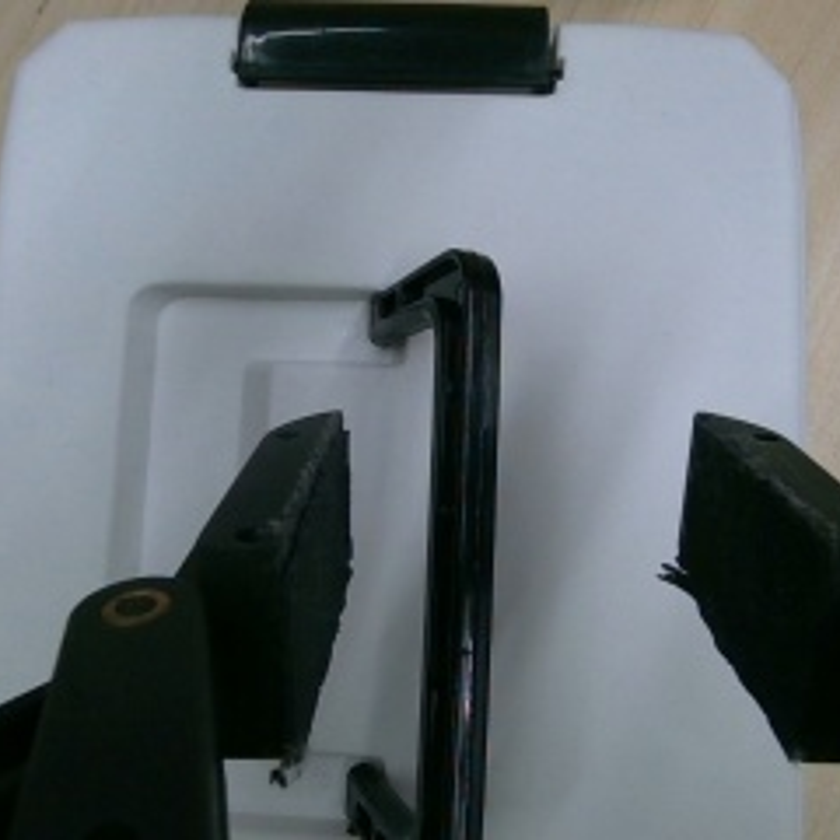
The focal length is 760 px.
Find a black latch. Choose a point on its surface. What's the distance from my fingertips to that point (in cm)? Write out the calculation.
Where the fingertips would meet: pixel (516, 470), depth: about 11.4 cm
Black latch: pixel (313, 43), depth: about 16.0 cm
Ahead = object depth - fingertip depth = 16.0 - 11.4 = 4.6 cm
Right of the fingertips: about -3.9 cm
Down from the fingertips: about -8.7 cm
Total distance = sqrt(ahead^2 + right^2 + down^2) = sqrt(4.6^2 + (-3.9)^2 + (-8.7)^2) = 10.6 cm
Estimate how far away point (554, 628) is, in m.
0.150
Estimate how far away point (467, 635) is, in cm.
10.0
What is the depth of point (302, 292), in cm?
15.9
